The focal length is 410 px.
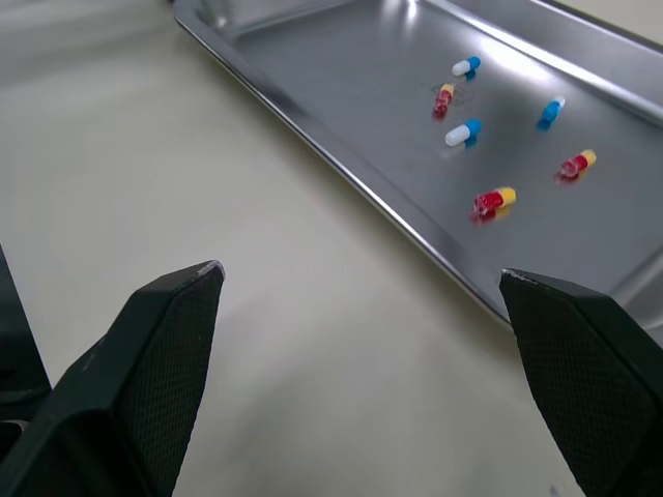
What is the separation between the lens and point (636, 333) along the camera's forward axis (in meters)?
0.065

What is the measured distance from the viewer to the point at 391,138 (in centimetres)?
20.3

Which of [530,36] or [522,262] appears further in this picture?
[530,36]

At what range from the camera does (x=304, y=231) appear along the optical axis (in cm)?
16.5

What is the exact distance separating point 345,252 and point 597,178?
13.0 centimetres

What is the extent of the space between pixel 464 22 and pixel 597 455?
0.974ft

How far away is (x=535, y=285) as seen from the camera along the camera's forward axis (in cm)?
8.6

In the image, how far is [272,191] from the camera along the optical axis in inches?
7.03

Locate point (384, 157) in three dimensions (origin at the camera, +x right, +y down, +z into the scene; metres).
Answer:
(0.025, -0.044, 0.194)

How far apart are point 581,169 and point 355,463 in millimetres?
167

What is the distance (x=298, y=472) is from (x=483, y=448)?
5.2cm

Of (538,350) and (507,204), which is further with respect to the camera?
(507,204)

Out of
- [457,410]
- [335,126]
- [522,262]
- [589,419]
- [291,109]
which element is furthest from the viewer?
[335,126]

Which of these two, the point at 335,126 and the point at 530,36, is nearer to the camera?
the point at 335,126

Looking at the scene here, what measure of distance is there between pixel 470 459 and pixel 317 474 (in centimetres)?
4.3

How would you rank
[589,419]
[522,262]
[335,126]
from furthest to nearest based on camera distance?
[335,126]
[522,262]
[589,419]

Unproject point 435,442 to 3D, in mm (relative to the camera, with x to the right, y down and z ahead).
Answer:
(30, 56, 117)

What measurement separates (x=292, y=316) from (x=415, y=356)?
0.044 metres

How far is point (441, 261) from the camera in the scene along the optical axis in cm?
13.1

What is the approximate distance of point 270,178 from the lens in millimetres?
183

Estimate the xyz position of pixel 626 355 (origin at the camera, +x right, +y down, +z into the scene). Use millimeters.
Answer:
(45, 16, 61)

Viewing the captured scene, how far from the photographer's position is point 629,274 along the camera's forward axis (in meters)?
0.155

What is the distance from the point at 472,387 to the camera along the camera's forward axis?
0.127 m
